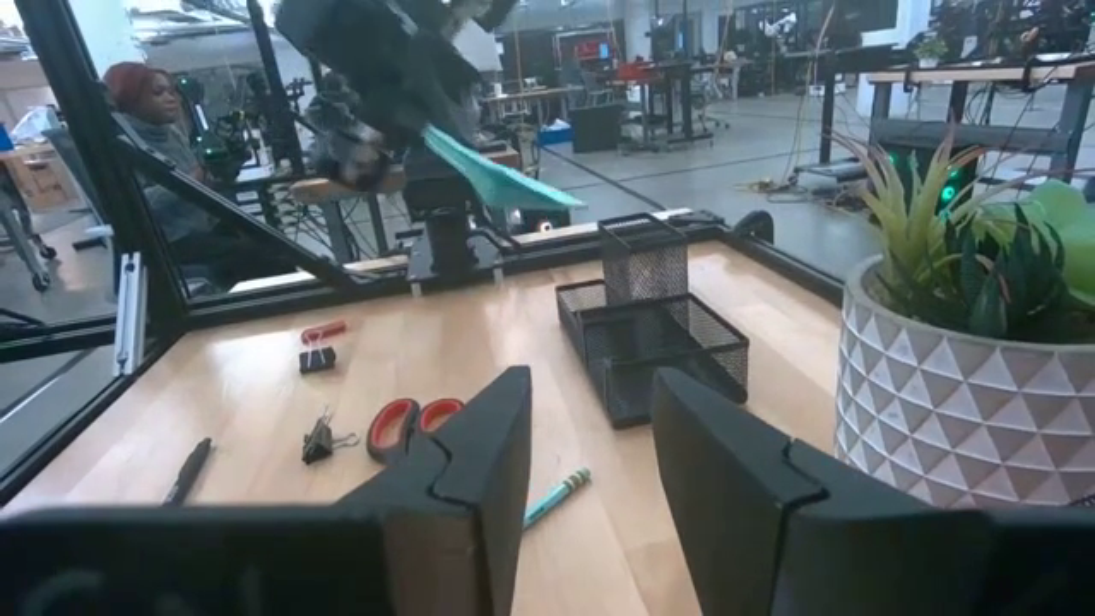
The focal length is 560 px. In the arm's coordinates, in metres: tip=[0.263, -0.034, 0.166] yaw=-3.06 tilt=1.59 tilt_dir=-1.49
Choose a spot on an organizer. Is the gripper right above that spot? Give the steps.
Organizer: pixel (659, 334)
Where the gripper would land: below the picture
Error right in the picture ≈ 0.072 m
Error up in the picture ≈ 0.355 m
Picture right, in the arm's axes = (cos(yaw), sin(yaw)) = (cos(-3.06), sin(-3.06)) = (-0.997, -0.082)
Picture up, in the arm's axes = (-sin(yaw), cos(yaw)) = (0.082, -0.997)
Move = error right × picture right + error up × picture up = 0.072 × (-0.997, -0.082) + 0.355 × (0.082, -0.997) = (-0.043, -0.360) m
Target = tip + move = (0.263, -0.034) + (-0.043, -0.360) = (0.220, -0.394) m
Length of the move = √((-0.043)² + (-0.360)²) = 0.363 m
Lined up (within 0.02 m)? 0.363 ≥ 0.02, so no
